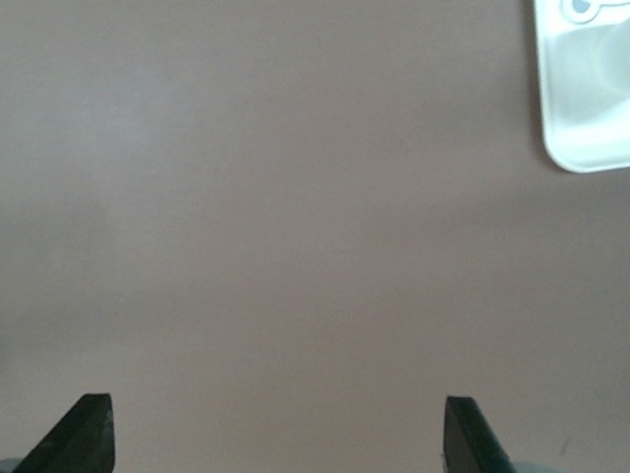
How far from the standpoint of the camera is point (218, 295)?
506 millimetres

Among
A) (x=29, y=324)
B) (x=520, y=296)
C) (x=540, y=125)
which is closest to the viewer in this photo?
(x=540, y=125)

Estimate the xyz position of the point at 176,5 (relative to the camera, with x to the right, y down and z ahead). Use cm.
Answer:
(-11.3, -18.9, 45.0)

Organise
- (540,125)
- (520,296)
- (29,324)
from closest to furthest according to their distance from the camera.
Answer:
1. (540,125)
2. (520,296)
3. (29,324)

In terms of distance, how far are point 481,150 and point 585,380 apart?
0.754 feet

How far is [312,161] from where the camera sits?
1.555ft

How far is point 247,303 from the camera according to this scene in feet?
1.662

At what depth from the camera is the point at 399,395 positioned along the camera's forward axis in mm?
519

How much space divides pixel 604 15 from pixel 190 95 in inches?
13.32

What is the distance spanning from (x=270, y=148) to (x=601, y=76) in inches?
10.79

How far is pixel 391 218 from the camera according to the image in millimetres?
481

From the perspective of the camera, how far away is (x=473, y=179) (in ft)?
1.541

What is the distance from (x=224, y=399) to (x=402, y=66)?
339 millimetres

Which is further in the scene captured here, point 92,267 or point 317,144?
point 92,267

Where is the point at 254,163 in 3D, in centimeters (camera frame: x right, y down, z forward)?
(-5.1, -6.3, 47.7)

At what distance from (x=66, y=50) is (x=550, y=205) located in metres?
0.428

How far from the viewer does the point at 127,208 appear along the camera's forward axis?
492 millimetres

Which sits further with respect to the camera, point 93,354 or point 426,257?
point 93,354

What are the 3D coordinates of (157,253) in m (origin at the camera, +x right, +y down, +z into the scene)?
(-0.140, 0.014, 0.500)

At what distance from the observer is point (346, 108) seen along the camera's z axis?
46.2cm

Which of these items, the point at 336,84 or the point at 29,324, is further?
the point at 29,324

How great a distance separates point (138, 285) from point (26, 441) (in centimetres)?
20.4

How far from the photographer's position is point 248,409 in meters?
0.531
